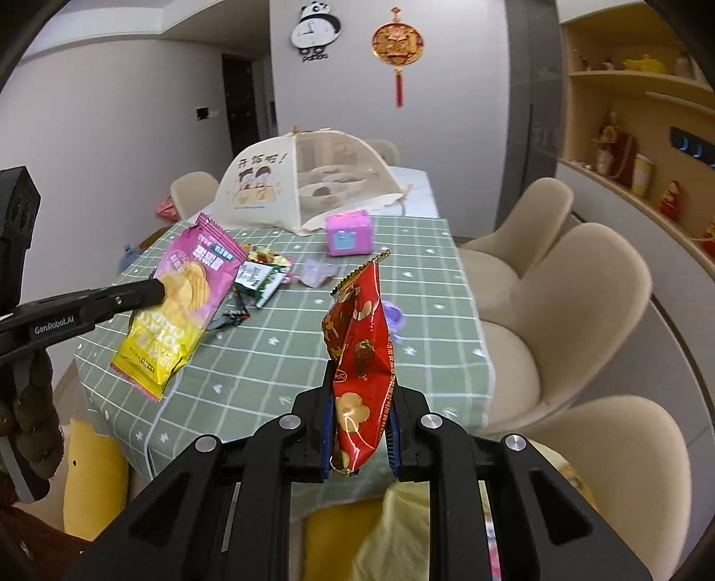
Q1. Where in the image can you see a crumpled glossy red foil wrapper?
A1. column 358, row 358

